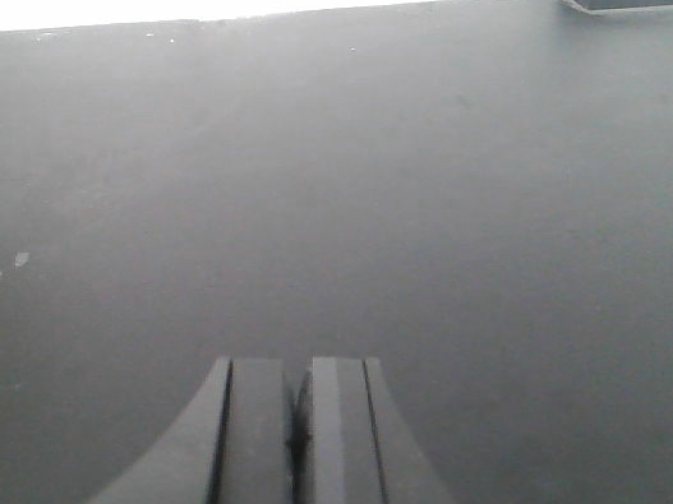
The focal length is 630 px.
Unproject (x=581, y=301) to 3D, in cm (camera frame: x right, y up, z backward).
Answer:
(12.5, -2.5, -33.3)

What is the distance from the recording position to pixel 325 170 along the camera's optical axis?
1.510ft

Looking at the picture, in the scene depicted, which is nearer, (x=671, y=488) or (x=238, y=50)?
(x=671, y=488)

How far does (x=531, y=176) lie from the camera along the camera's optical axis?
1.441ft

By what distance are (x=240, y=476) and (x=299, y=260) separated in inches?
11.27

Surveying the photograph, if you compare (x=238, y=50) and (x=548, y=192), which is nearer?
(x=548, y=192)

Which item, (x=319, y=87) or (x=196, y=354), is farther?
(x=319, y=87)

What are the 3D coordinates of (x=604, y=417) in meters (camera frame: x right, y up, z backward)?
(0.111, -0.069, -0.271)

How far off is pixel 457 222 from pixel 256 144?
0.186 meters

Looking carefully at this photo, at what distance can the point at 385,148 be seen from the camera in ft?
1.591

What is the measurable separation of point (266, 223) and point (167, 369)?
0.134 metres

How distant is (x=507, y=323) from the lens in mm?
321

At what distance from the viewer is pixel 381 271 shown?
360mm

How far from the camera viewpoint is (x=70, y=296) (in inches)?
13.78

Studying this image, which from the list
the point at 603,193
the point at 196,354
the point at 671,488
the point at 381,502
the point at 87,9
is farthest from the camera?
the point at 87,9

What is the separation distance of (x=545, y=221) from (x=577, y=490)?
7.46 inches

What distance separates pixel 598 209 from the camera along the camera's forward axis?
0.403m

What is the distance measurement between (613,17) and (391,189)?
459 mm

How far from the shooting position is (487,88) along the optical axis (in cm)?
56.9

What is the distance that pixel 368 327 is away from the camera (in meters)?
0.321

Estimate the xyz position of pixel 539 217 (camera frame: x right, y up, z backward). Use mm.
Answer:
(125, 21, -399)

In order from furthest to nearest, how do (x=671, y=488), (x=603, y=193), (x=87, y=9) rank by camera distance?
(x=87, y=9) > (x=603, y=193) > (x=671, y=488)

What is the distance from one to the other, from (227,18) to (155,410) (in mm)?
655
